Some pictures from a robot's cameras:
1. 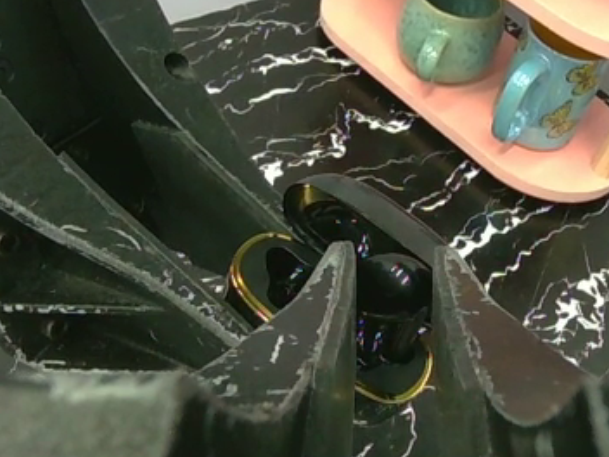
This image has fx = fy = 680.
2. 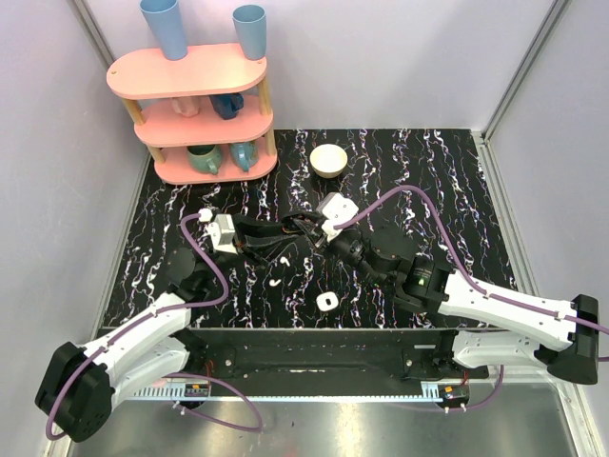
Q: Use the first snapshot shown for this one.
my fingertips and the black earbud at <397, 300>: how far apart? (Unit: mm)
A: 9 millimeters.
